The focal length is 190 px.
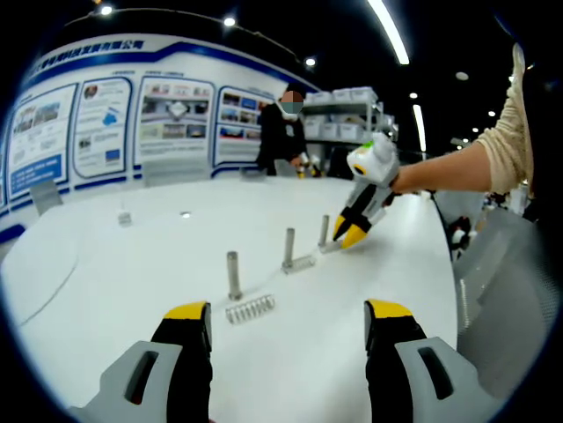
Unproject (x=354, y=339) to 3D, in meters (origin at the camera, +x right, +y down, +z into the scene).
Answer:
(0.067, 0.119, 0.142)

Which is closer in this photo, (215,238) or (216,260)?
(216,260)

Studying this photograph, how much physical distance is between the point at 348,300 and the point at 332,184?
109.0 centimetres

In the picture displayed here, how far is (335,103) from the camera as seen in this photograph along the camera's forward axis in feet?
7.062

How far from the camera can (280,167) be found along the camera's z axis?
147.6 centimetres

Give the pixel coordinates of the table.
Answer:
(282, 198)

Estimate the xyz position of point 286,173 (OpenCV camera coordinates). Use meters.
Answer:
(0.013, -0.347, 1.486)

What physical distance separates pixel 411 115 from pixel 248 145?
362.9 centimetres

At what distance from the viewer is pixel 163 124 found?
1.529 meters

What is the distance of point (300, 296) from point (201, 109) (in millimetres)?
2312

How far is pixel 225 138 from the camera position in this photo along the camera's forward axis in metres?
2.160

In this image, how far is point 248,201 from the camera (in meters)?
0.613

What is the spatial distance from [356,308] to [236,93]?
262.2cm

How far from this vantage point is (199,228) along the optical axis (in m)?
0.368

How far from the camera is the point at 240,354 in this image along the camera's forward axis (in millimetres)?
123

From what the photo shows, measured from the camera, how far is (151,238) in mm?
295

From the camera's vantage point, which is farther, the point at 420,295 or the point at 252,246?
the point at 252,246

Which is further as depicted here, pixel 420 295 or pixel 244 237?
pixel 244 237
